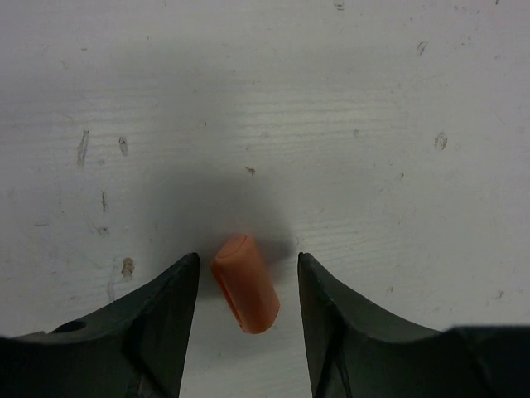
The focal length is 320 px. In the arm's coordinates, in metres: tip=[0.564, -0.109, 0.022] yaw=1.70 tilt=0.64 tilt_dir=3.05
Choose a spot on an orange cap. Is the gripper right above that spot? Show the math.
Orange cap: at (240, 269)
Where the gripper would land: (252, 254)
Offset right in the image: about -0.006 m
Offset up in the image: about -0.001 m
Image right, in the arm's axes = (cos(yaw), sin(yaw)) = (cos(1.70), sin(1.70)) = (-0.129, 0.992)
Image up, in the arm's axes = (-sin(yaw), cos(yaw)) = (-0.992, -0.129)
Move = offset right * image right + offset up * image up = -0.006 * (-0.129, 0.992) + (-0.001) * (-0.992, -0.129) = (0.002, -0.006) m
New position = tip + move = (0.564, -0.109) + (0.002, -0.006) = (0.566, -0.115) m
Length of the move = sqrt(0.002^2 + (-0.006)^2) = 0.006 m
Lined up (within 0.02 m)? 0.006 < 0.02, so yes
